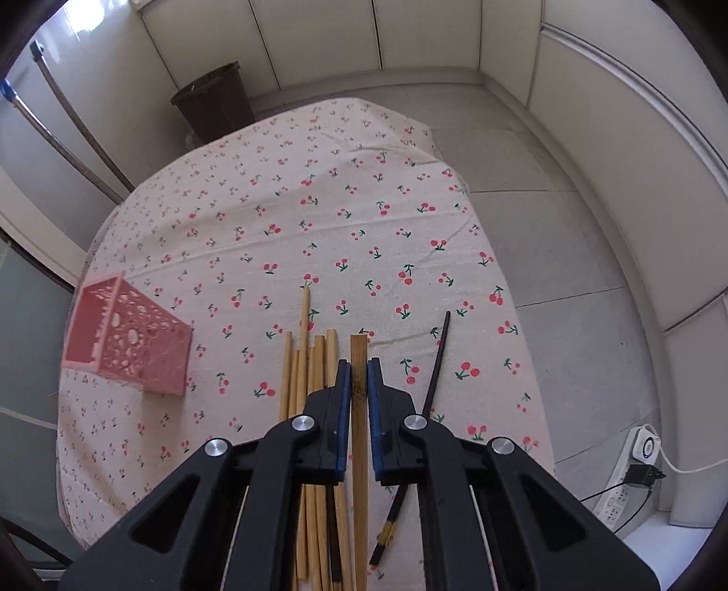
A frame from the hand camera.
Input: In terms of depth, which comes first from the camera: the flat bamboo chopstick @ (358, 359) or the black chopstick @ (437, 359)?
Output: Should be the flat bamboo chopstick.
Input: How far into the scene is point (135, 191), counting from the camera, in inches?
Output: It's about 15.5 inches away.
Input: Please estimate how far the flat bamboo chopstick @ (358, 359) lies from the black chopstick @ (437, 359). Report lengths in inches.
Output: I get 3.4 inches.
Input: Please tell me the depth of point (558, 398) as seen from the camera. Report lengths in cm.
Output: Looks like 37.6 centimeters.
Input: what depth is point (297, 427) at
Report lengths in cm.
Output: Approximately 7.8 centimeters.
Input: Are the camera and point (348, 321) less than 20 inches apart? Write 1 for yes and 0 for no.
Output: 1
